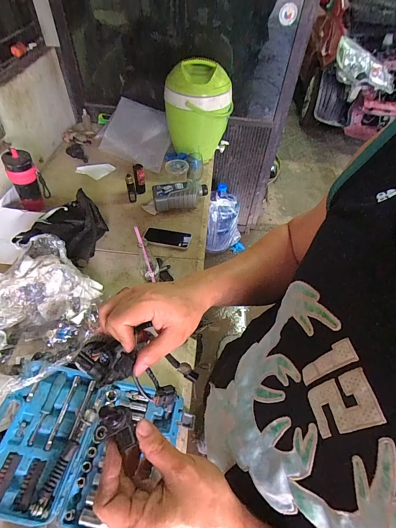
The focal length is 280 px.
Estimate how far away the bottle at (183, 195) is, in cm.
111.0
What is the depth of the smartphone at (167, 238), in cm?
101.4
